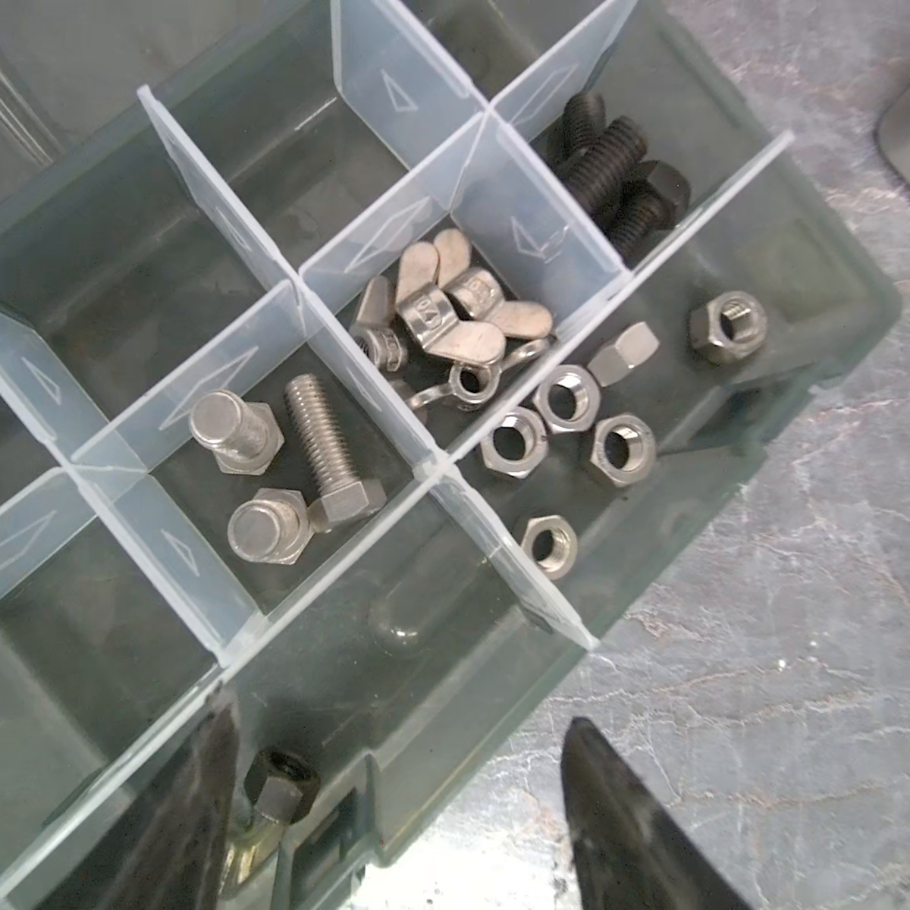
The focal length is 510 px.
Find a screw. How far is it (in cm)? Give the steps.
Pixel: (354, 497)
Opposite edges: (294, 377), (352, 519)
Apparent size = sqrt((352 - 294)^2 + (519 - 377)^2) = 153 px
Actual size: about 5.0 cm
Distance = focal length * actual size / apparent size = 510 * 5.0 / 153 = 16.7 cm
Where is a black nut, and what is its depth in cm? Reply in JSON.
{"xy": [283, 785], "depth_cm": 15.6}
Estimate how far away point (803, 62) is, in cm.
22.7
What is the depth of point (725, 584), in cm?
20.1
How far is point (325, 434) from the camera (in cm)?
17.3
